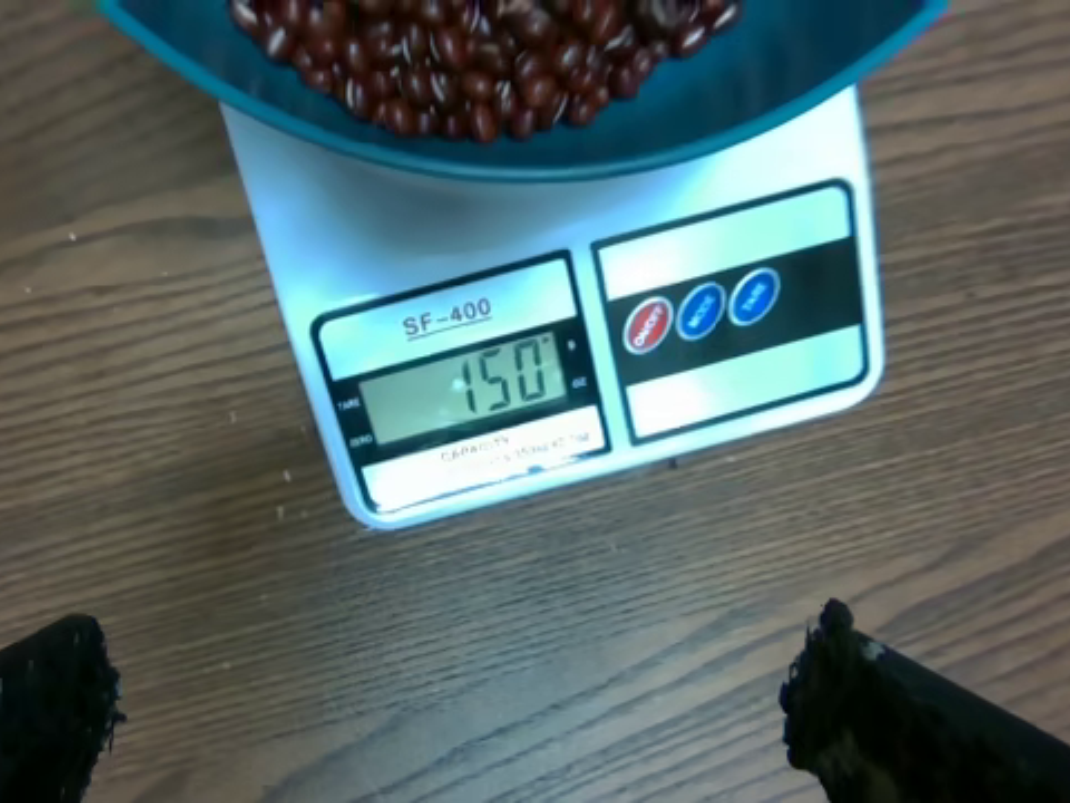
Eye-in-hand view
Please compute the straight-line distance between the display near 473,387 and the blue bowl near 801,47.
Roughly 10.5 centimetres.
Which has the larger distance to the camera, the blue bowl near 801,47 or the display near 473,387?
The display.
Could a parallel gripper set to 3 centimetres close around the display near 473,387? Reply YES or NO.
YES.
From end to end, how long is the display near 473,387?
Roughly 5.1 centimetres.
Where along the depth axis is the white scale near 551,333, counting from the camera?
Roughly 18.8 centimetres.
